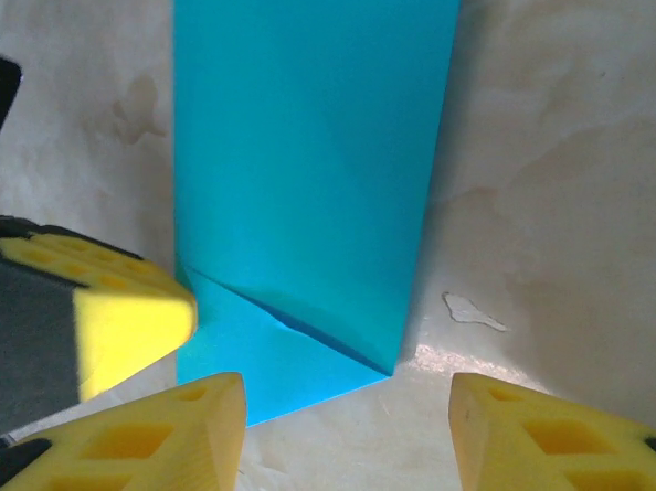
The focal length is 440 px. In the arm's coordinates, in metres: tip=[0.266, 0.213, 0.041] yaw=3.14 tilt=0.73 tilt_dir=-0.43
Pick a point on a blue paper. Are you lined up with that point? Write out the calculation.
Blue paper: pixel (313, 63)
Where the gripper would land if it went straight down: (421, 345)
Offset right in the picture ≈ -0.032 m
Offset up in the picture ≈ 0.076 m
Picture right, in the arm's axes = (cos(yaw), sin(yaw)) = (cos(3.14), sin(3.14)) = (-1.000, 0.002)
Picture up, in the arm's axes = (-sin(yaw), cos(yaw)) = (-0.002, -1.000)
Move = offset right × picture right + offset up × picture up = -0.032 × (-1.000, 0.002) + 0.076 × (-0.002, -1.000) = (0.032, -0.076) m
Target = tip + move = (0.266, 0.213) + (0.032, -0.076) = (0.298, 0.137) m
Length of the move = √(0.032² + (-0.076)²) = 0.082 m
Lined up (within 0.02 m)? 0.082 ≥ 0.02, so no
